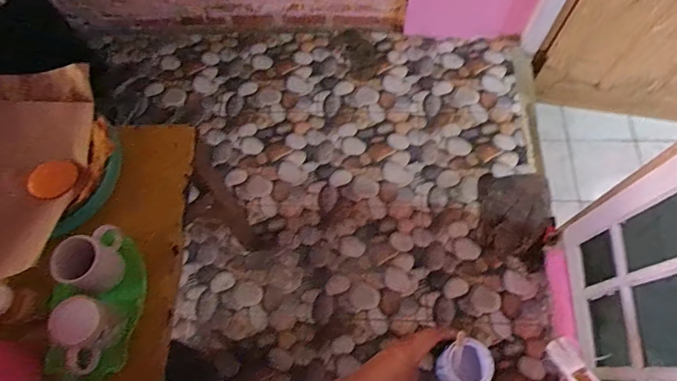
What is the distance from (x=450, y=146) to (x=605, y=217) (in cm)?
64.7

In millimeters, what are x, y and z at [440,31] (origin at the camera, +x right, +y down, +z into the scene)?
(451, -698, 1939)

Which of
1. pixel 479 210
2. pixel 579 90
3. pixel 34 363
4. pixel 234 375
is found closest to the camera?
pixel 34 363

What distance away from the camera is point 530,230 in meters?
1.565

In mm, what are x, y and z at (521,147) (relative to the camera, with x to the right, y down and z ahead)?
(716, -168, 1724)

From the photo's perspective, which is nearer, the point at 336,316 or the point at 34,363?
the point at 34,363

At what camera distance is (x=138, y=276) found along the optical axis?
0.847 meters

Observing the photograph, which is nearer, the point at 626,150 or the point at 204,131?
the point at 204,131

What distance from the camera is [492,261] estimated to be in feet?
5.108

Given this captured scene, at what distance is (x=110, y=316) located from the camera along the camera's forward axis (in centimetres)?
78.4

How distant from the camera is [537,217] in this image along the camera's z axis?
1595mm

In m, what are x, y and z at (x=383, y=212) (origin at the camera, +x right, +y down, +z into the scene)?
(0.167, 0.082, 1.644)

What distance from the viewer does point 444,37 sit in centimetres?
195.0

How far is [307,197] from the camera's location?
1.703 metres

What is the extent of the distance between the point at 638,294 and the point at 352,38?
4.874 feet

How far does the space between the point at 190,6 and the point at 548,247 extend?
1.750m

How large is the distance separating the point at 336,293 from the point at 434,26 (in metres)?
1.211

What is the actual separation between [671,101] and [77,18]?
8.926 feet

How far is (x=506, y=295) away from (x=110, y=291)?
123.1 cm

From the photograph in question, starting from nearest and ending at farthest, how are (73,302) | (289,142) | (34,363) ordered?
1. (73,302)
2. (34,363)
3. (289,142)

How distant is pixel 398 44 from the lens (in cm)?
195.6

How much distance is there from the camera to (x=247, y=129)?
71.64 inches

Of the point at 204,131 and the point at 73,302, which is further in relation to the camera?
the point at 204,131
